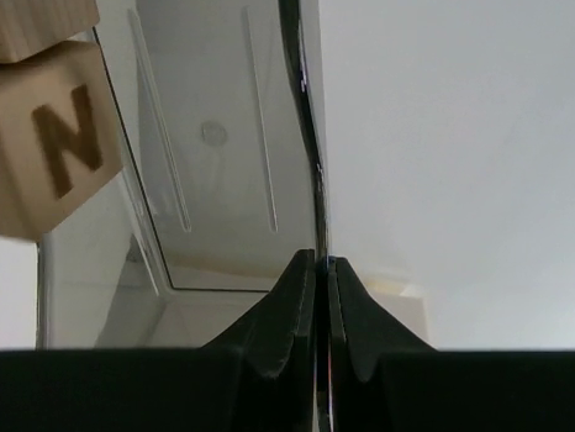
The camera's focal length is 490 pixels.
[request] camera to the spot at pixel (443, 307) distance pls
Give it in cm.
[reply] 100.0 cm.
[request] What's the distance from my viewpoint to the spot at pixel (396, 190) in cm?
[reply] 77.3 cm.
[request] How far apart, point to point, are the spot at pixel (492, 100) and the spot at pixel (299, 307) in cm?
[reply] 61.7 cm.
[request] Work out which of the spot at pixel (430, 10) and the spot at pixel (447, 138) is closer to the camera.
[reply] The spot at pixel (430, 10).
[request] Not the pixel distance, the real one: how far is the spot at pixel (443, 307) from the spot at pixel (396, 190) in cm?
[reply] 35.8 cm.
